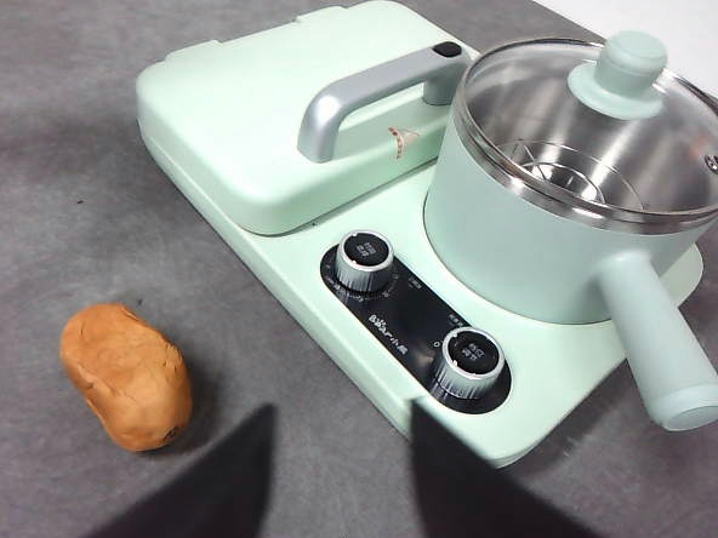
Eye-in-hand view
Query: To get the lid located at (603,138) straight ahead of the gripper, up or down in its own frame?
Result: It's up in the gripper's frame.
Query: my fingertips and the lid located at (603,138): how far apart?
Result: That's about 9.2 inches.
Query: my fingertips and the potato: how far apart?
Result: That's about 7.8 inches.
